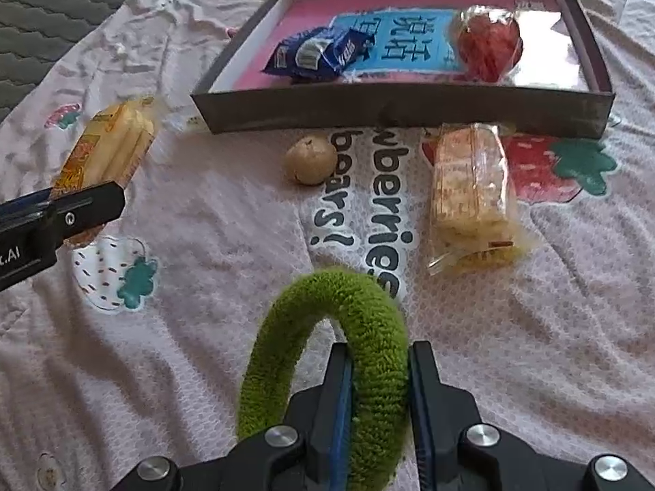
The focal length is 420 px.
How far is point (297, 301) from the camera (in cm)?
13.2
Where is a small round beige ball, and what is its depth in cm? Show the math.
Pixel: (310, 160)
Opposite edges: (293, 178), (329, 142)
Apparent span = √((329 - 293)² + (178 - 142)²) = 51 px
Physical span ≈ 3.2 cm
Depth = focal length · physical span / apparent span = 420 · 3.2 / 51 = 26.4 cm
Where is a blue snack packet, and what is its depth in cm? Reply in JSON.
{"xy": [321, 52], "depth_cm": 29.4}
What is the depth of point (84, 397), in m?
0.174
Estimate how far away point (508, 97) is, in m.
0.243
